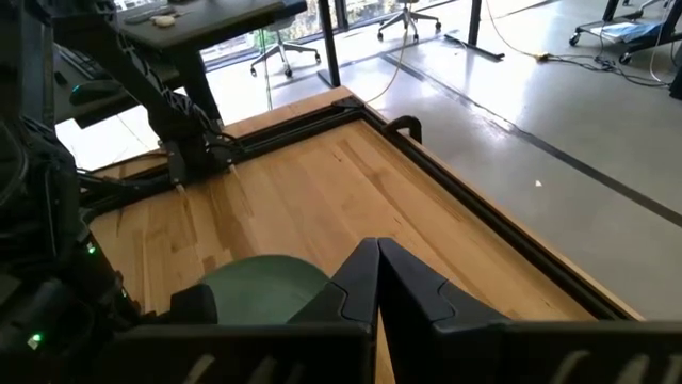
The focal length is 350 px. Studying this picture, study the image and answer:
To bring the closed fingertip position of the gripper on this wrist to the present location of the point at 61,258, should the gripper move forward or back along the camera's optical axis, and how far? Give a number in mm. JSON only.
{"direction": "forward", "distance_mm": 149}

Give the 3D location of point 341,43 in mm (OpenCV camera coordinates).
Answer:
(-64, -1666, 3872)

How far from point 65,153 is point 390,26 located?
13.845ft

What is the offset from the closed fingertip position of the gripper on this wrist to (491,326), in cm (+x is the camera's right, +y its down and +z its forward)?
(0.6, -0.3, -7.0)

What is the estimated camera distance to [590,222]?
63.31 inches

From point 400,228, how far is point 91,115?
903mm

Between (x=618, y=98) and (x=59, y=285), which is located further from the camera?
(x=618, y=98)

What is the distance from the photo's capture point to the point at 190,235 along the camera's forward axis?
592 millimetres

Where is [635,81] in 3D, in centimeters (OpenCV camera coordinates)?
(208.9, -80.0, 248.6)

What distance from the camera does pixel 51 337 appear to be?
23.8cm

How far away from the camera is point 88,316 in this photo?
0.924ft

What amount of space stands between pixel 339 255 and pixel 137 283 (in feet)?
1.027

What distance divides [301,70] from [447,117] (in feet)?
5.216

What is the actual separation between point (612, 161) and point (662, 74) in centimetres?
122.3

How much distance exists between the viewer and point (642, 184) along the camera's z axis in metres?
1.750

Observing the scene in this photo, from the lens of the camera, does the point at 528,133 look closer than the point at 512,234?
No

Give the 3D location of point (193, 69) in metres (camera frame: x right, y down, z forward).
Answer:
(-0.485, -0.385, 1.086)

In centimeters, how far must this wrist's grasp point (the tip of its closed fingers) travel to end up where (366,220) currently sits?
46.3

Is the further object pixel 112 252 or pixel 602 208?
pixel 602 208

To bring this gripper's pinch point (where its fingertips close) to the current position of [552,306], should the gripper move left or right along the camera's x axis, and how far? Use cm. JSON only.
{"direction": "right", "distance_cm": 24.1}

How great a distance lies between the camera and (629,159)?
6.219 feet

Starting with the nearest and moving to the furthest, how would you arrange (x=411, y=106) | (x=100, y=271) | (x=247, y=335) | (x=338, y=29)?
(x=247, y=335) → (x=100, y=271) → (x=411, y=106) → (x=338, y=29)

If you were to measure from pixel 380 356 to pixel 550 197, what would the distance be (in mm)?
1685

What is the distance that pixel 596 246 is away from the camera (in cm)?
150.4

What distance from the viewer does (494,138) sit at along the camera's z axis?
7.211 feet

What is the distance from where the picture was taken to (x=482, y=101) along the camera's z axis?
2567 millimetres

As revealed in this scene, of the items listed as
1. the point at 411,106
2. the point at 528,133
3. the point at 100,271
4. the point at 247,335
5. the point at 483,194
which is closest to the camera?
the point at 247,335
